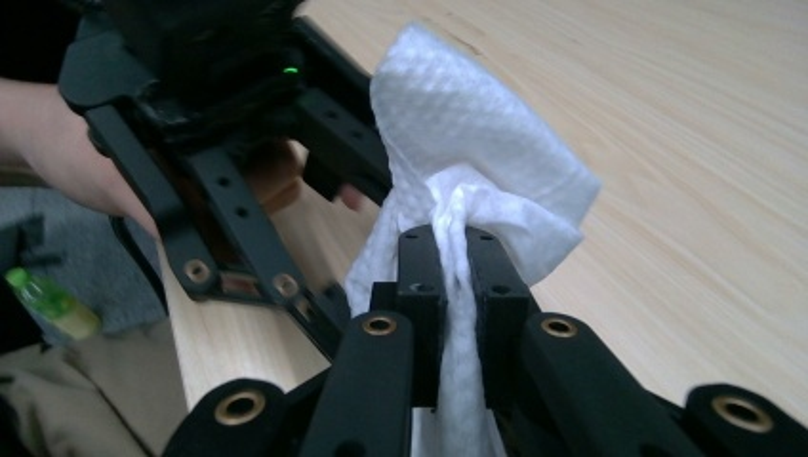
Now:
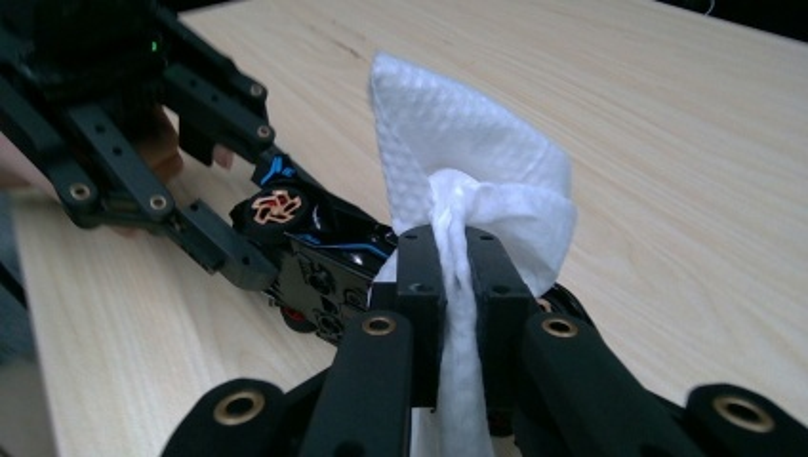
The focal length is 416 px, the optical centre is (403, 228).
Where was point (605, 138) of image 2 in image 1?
[774, 166]
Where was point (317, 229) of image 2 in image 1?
moved
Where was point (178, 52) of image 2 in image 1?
moved
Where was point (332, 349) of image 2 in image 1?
hidden
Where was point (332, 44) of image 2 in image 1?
[449, 39]
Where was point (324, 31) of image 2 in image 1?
[440, 24]
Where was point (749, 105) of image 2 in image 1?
out of view
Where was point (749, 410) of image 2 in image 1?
on the gripper
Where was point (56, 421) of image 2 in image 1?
hidden
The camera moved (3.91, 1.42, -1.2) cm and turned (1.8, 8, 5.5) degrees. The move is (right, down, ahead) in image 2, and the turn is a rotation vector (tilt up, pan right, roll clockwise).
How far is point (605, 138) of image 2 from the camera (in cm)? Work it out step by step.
Match in image 1: (774, 166)
Lens distortion: small
With the camera's turn undone = (774, 166) rotated by (-1.8, -8, -5.5) degrees = (673, 156)
Shift in x = 673 - 605 = 68 px
Pixels from centre = 673 - 403 = 270 px
Depth = (focal length * move right - pixels from centre * move ahead) / shift = (416 * 3.91 - 270 * (-1.2)) / 68 = (1626.56 - (-324)) / 68 = 1950.56 / 68 = 28.7 cm
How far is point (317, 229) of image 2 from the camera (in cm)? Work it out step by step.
Match in image 1: it moved, so can't triangulate
Depth by eye ≈ 14.1 cm
